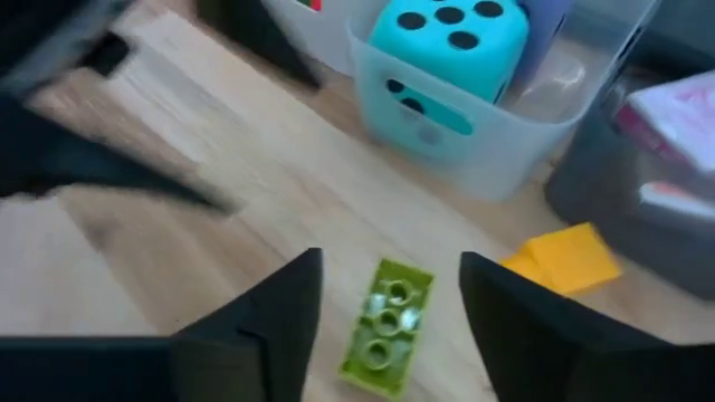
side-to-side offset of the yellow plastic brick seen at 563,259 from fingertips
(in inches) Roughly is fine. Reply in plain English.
With respect to the gripper tips, the lateral displacement of the yellow plastic brick seen at 563,259 is 4 in to the right.

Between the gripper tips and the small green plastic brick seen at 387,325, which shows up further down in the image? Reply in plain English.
The small green plastic brick seen at 387,325 is further down in the image.

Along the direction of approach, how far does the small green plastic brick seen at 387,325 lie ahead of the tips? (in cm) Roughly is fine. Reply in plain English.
Counting only the direction the gripper points, the small green plastic brick seen at 387,325 is ahead of the jaw tips by 5 cm.

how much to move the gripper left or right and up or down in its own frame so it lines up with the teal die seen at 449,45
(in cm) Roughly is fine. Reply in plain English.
To line the gripper up with the teal die seen at 449,45 in its own frame, it should move 4 cm to the right and 7 cm up.

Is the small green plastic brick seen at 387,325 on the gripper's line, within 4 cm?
No

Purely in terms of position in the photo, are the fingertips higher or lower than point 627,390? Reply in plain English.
The fingertips are higher in the photo.

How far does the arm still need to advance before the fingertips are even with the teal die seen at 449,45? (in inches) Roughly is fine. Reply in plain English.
The forward offset of the teal die seen at 449,45 from the gripper's fingertips along the approach axis is 5 in.

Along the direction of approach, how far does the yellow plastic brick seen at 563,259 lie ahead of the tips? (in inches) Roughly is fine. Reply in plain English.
Along where the gripper points, the separation between its tips and the yellow plastic brick seen at 563,259 is 3 in.

